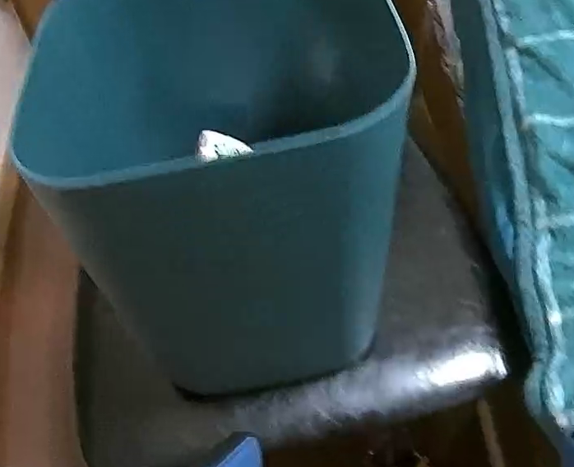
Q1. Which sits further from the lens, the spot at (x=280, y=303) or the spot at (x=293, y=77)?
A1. spot at (x=293, y=77)

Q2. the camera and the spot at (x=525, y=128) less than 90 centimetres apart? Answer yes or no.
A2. Yes.

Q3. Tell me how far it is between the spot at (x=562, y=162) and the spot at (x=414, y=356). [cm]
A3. 22

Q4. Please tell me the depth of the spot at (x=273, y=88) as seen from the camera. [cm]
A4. 50

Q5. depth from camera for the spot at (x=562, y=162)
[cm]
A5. 50

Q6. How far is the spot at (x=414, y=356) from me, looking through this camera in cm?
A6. 52

